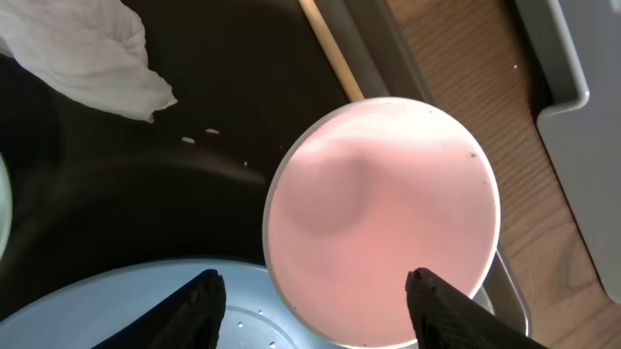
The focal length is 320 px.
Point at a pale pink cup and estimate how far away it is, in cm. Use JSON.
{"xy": [382, 206], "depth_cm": 15.5}
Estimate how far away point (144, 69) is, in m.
0.147
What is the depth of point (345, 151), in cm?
16.3
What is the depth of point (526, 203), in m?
0.208
